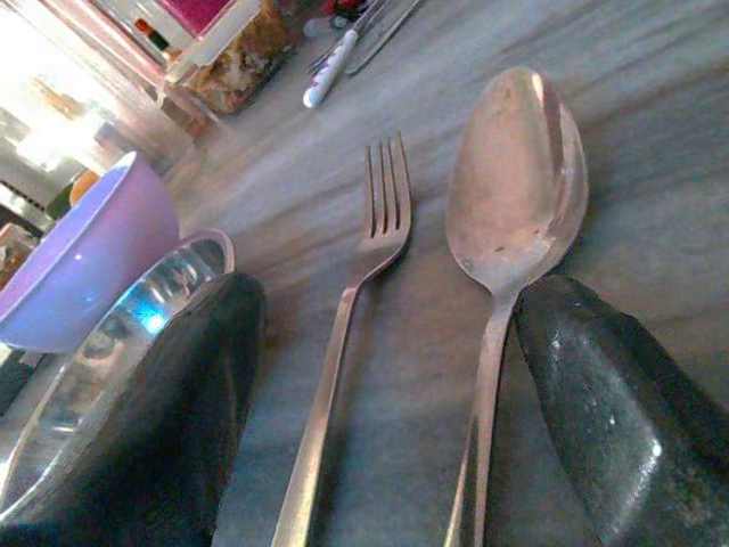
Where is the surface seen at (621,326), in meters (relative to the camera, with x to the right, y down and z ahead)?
(0.040, 0.009, 0.071)

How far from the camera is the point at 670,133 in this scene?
0.112 meters

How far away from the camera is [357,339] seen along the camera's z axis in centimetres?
14.3

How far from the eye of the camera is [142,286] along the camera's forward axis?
0.232 m

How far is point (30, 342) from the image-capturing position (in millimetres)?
247

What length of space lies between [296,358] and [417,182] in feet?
0.255

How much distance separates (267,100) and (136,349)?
0.268m

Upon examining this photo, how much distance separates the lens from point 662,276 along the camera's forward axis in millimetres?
95

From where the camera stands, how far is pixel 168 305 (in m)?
0.228

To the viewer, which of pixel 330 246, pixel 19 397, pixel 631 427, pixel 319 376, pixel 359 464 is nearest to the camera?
pixel 631 427

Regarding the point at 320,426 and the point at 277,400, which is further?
the point at 277,400

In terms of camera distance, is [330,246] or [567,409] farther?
[330,246]

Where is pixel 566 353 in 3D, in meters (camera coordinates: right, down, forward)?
(0.034, 0.015, 0.077)

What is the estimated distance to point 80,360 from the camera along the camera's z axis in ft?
0.745

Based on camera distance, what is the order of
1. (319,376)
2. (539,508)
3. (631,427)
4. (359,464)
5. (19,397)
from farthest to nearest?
(19,397), (319,376), (359,464), (539,508), (631,427)

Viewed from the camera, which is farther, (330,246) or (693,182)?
(330,246)

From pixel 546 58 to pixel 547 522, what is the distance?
0.152 metres

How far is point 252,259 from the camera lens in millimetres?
230

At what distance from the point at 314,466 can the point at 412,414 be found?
28mm

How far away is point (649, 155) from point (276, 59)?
43.2 centimetres

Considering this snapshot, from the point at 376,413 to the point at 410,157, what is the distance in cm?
10.7

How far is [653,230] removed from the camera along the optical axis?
0.101 m

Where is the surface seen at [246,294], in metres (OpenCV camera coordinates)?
(-0.023, 0.006, 0.088)
